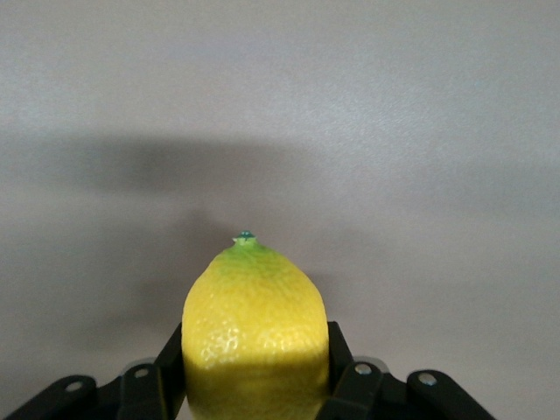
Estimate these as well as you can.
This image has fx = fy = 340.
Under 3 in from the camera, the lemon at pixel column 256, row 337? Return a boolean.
False
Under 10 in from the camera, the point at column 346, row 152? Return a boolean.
True
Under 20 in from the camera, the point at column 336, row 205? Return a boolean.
True
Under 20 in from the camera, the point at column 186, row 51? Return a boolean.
True
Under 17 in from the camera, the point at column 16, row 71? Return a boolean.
True
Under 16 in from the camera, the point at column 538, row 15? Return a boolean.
True
